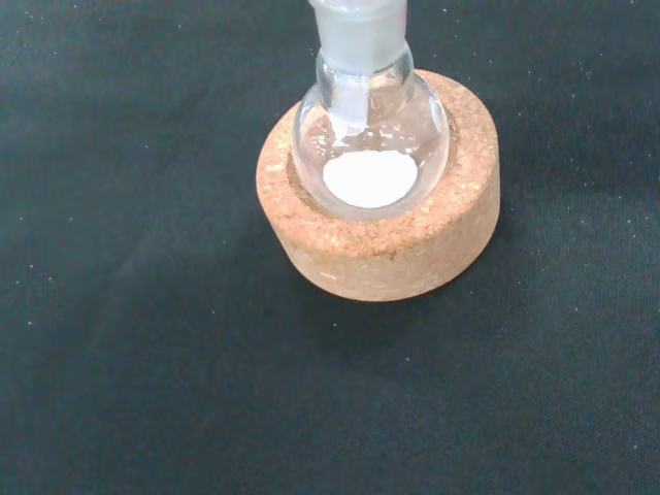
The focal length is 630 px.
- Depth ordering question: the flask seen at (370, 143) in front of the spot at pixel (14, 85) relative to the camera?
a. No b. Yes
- b
